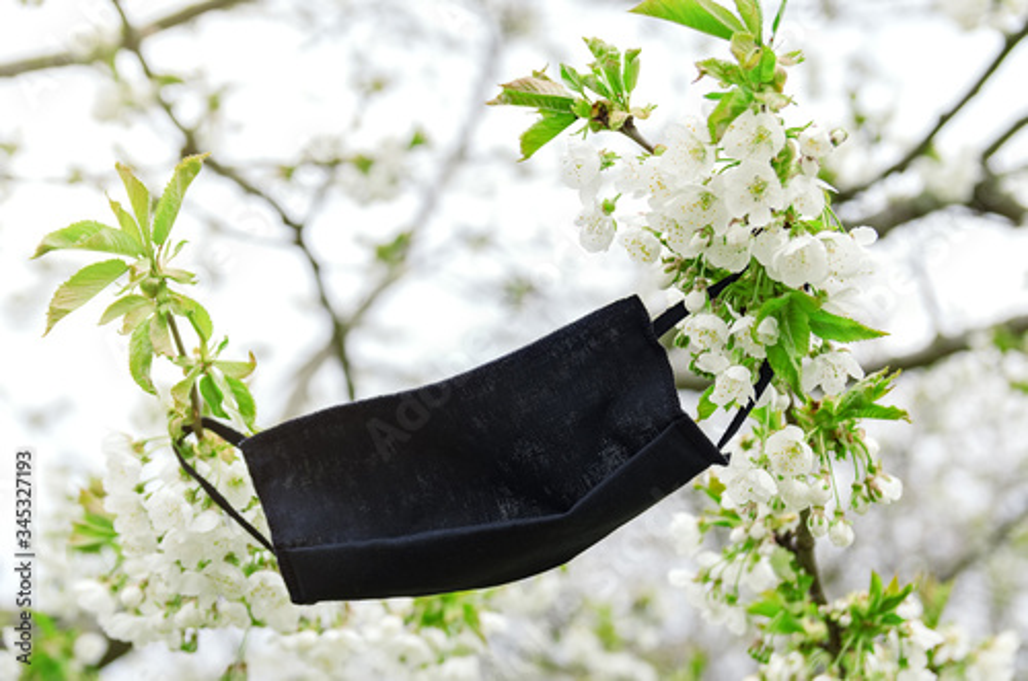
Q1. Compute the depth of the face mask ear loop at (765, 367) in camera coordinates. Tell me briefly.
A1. Maybe 0.508 m.

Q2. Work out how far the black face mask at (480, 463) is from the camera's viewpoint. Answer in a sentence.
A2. It's about 0.537 m away.

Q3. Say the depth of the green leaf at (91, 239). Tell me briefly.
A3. Depth: 0.524 m.

